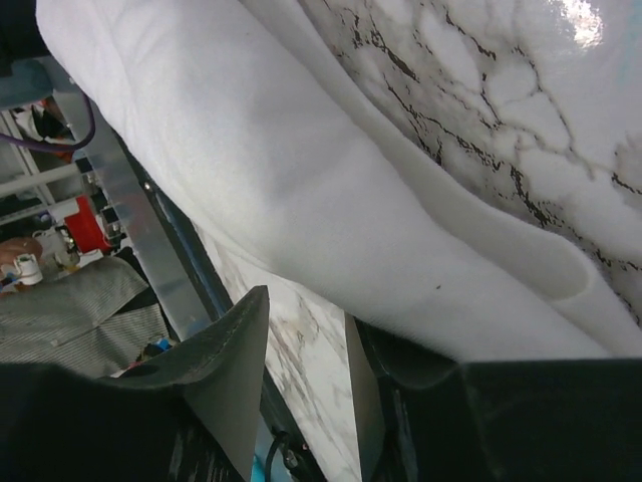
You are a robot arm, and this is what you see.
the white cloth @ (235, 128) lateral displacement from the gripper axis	Left by 1.7 centimetres
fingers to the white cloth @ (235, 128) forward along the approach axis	0.7 centimetres
